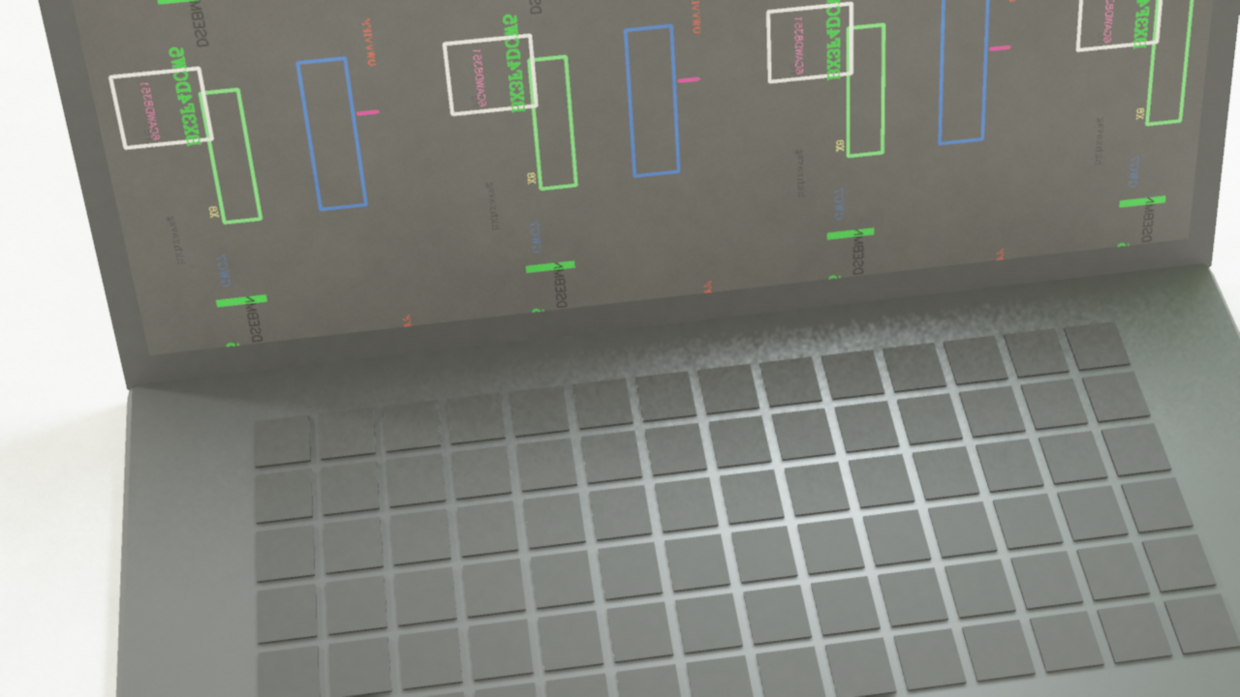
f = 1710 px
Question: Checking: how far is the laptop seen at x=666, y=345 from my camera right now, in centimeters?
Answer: 52.4 centimetres

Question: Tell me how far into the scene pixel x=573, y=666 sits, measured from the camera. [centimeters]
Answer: 46.0 centimetres

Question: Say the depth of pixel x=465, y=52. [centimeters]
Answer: 48.1 centimetres

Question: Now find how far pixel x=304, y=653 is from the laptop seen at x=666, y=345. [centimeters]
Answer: 14.4 centimetres

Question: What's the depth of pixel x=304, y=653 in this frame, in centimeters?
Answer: 46.2 centimetres

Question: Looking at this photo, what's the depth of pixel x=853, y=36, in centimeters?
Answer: 49.3 centimetres

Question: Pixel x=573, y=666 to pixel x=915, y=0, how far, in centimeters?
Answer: 21.1 centimetres

